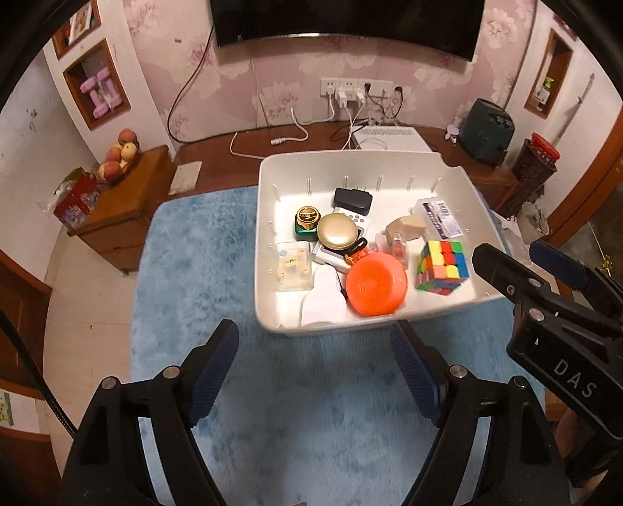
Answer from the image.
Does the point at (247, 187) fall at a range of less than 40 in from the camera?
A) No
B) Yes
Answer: B
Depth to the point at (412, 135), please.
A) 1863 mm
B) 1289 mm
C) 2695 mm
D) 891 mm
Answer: D
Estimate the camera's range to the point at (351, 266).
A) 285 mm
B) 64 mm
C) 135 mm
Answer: A
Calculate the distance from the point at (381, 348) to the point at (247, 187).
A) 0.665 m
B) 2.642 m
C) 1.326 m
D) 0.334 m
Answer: D
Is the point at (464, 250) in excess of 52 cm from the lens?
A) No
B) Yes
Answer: A
